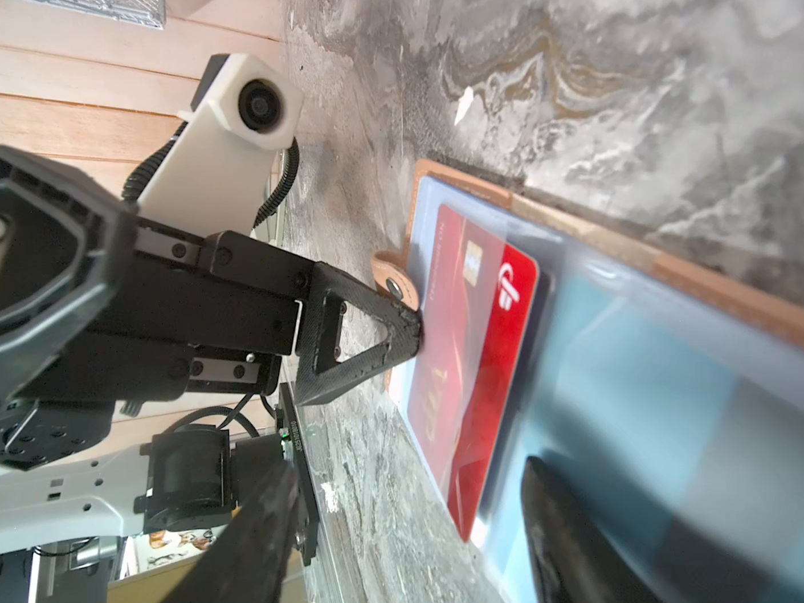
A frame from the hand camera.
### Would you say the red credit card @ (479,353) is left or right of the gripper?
For alignment with the red credit card @ (479,353), the direction of travel is right.

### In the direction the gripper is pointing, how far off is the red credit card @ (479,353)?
The axial distance from the jaws to the red credit card @ (479,353) is 25 mm.

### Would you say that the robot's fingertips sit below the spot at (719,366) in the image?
Yes.

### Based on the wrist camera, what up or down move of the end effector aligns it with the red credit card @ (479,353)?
For the arm to point straight at the red credit card @ (479,353), its up/down shift in the gripper's own frame is 17 mm up.

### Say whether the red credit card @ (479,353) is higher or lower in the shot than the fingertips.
The red credit card @ (479,353) is higher in the shot.

